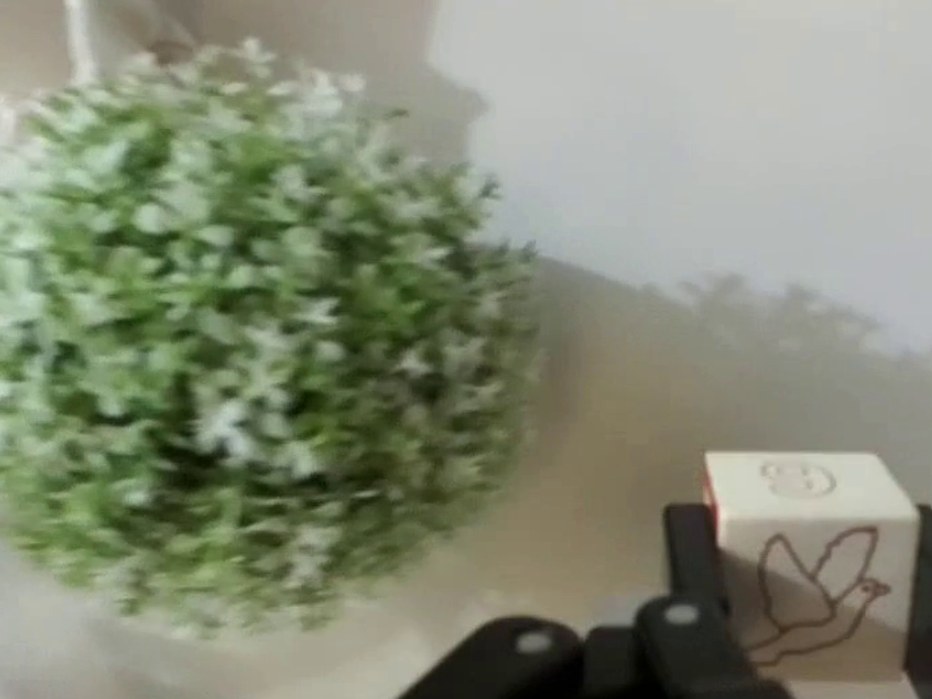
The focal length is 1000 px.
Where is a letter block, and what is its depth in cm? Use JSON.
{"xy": [814, 584], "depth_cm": 15.2}
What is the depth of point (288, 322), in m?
0.181
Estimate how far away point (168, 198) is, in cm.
17.8
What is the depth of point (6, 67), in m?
0.281
